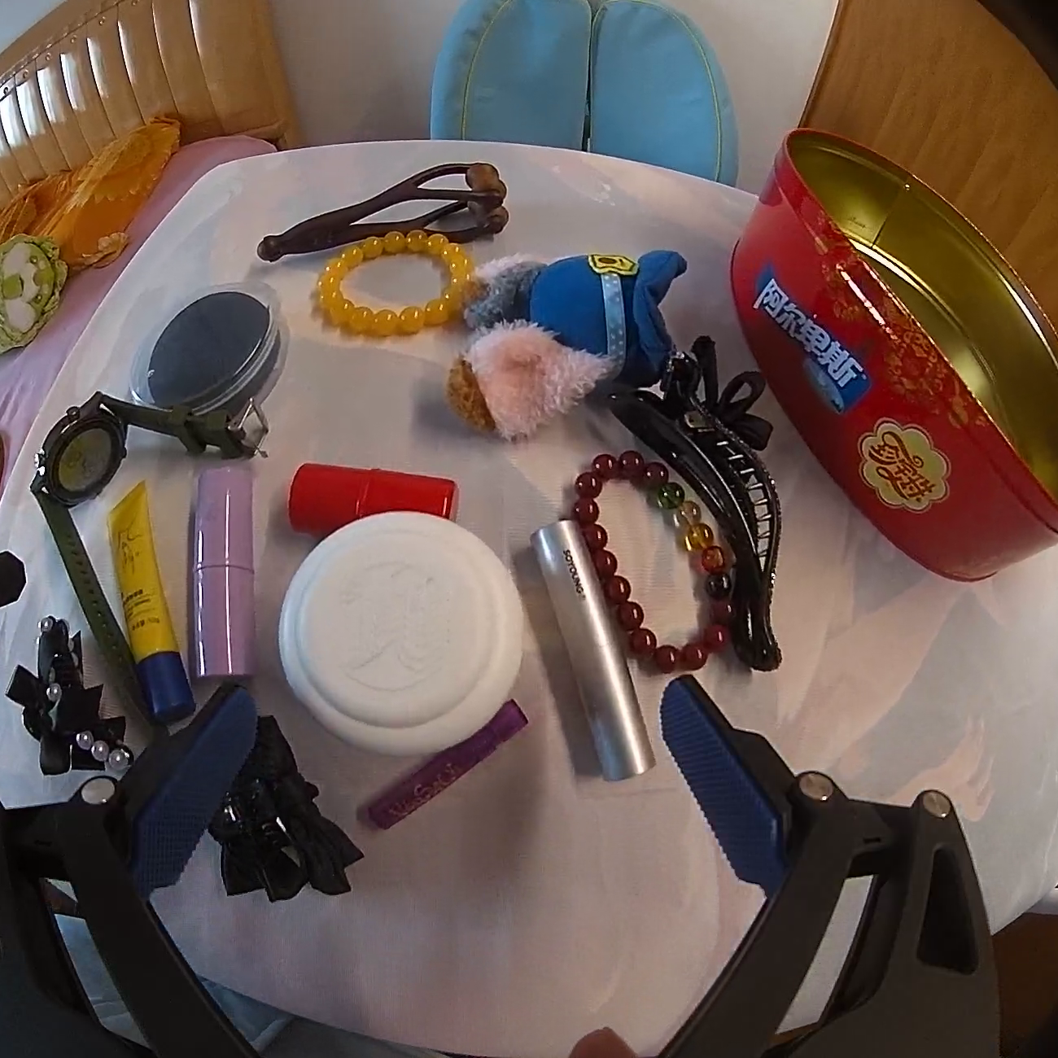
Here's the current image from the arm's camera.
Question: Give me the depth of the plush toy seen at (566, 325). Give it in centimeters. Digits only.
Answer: 16.0

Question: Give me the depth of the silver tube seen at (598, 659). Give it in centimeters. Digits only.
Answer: 14.5

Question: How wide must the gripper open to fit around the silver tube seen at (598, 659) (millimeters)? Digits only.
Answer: 17

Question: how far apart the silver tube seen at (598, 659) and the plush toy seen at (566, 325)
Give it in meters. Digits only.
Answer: 0.112

